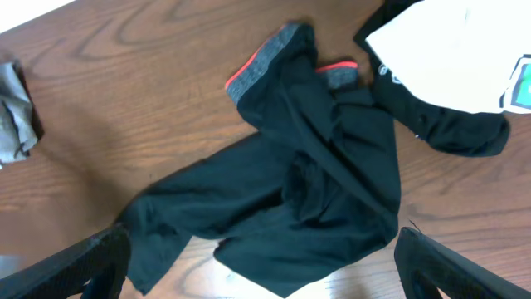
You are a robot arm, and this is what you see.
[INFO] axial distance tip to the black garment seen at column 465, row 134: 26 centimeters
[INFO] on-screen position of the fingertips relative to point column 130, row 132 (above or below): below
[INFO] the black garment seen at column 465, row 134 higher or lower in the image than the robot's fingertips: higher
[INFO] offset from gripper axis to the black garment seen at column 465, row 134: right by 27 centimeters and down by 6 centimeters
